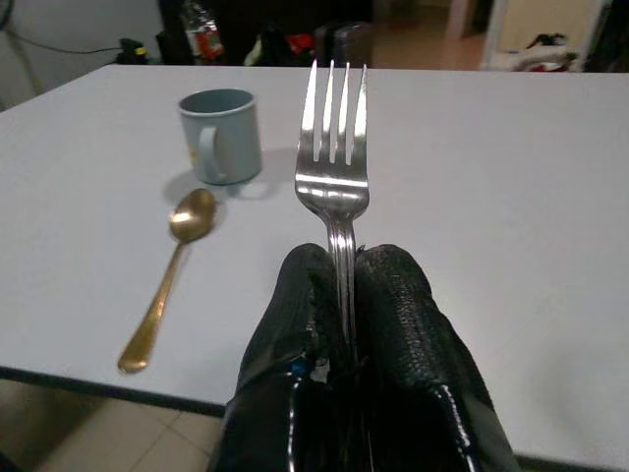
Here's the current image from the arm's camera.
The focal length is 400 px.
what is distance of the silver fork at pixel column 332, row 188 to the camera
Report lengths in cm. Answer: 12 cm
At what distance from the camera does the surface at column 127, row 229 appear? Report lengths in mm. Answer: 358 mm
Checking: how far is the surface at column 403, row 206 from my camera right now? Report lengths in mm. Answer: 370 mm
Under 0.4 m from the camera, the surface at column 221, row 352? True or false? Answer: true
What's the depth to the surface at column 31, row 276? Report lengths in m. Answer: 0.31 m
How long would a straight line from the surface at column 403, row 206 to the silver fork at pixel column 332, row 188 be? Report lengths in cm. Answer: 26 cm
